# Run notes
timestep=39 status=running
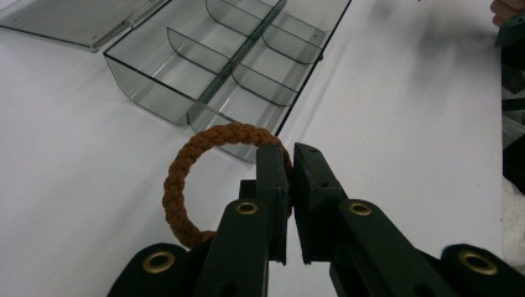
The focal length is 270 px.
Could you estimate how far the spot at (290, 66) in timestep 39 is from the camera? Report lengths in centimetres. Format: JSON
{"value_cm": 25.6}
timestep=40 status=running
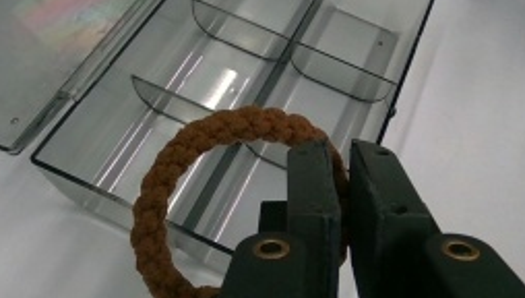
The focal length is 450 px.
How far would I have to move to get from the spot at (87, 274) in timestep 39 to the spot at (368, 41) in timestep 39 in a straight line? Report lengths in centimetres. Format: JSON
{"value_cm": 32.5}
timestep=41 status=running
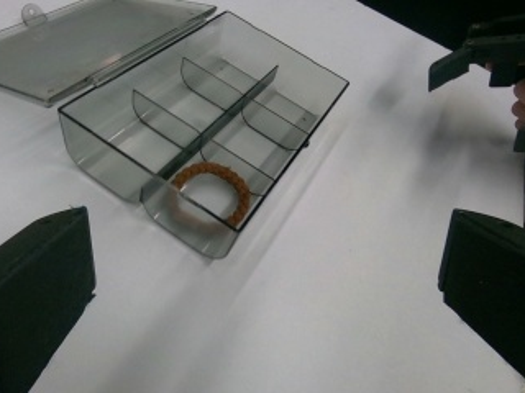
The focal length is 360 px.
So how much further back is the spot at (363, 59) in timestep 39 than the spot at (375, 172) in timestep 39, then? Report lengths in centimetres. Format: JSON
{"value_cm": 5.9}
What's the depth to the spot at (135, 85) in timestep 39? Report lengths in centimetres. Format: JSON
{"value_cm": 18.1}
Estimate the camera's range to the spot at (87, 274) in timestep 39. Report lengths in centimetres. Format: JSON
{"value_cm": 15.5}
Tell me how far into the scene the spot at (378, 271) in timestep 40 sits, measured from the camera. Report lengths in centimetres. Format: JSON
{"value_cm": 7.7}
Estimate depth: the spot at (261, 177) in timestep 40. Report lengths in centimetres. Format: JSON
{"value_cm": 23.0}
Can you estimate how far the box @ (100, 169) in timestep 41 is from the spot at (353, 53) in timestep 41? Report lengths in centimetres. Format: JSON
{"value_cm": 32.6}
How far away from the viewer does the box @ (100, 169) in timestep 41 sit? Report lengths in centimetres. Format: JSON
{"value_cm": 20.8}
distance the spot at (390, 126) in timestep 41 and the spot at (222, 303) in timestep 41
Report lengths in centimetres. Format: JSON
{"value_cm": 24.9}
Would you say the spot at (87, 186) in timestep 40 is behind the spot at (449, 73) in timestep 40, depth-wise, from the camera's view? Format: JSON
{"value": false}
